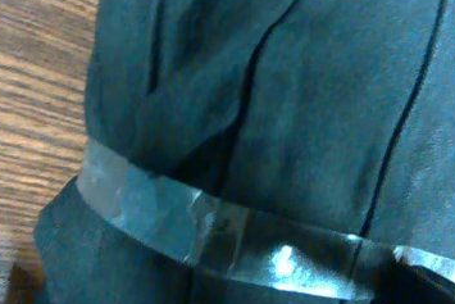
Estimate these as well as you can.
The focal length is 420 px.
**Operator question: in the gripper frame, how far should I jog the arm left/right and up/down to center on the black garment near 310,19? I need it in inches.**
0.9in right, 2.2in up

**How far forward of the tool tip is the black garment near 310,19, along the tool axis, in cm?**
1.6cm

